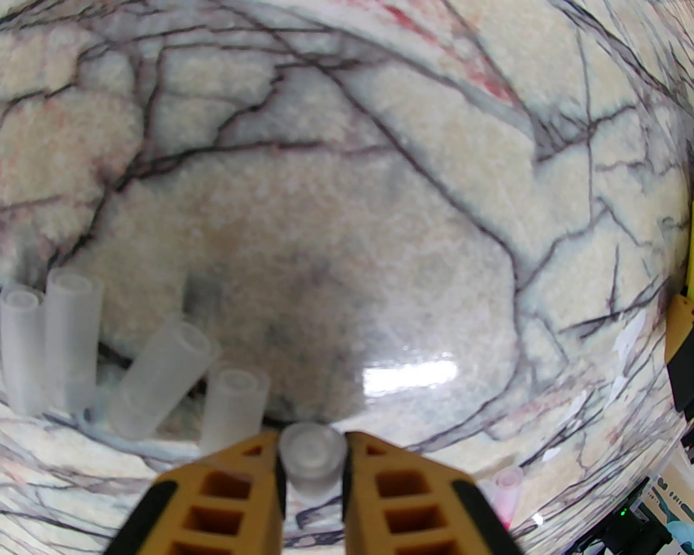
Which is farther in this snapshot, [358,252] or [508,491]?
[508,491]

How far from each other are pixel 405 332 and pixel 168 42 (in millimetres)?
97

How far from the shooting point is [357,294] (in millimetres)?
91

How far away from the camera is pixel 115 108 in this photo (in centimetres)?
6.9

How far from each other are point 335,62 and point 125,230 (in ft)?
0.208

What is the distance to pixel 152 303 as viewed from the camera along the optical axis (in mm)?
82

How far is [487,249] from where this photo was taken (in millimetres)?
95

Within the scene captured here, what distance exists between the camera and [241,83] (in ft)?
0.240

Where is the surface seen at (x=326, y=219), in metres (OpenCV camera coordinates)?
(0.003, -0.011, 0.085)

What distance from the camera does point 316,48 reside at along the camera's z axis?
7.4cm

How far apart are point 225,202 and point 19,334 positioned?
0.214 ft

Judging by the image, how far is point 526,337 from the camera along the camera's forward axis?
10.7 cm

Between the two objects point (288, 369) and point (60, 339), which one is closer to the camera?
point (60, 339)

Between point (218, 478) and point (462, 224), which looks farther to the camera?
point (462, 224)

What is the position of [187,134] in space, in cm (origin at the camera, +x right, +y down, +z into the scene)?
(-2.9, -3.0, 7.4)

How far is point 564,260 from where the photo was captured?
0.335 feet

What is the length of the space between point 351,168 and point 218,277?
0.040 m

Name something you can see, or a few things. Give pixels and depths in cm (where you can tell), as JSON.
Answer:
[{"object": "clear cap", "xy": [313, 460]}, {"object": "desk", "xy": [336, 244], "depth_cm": 8.7}]
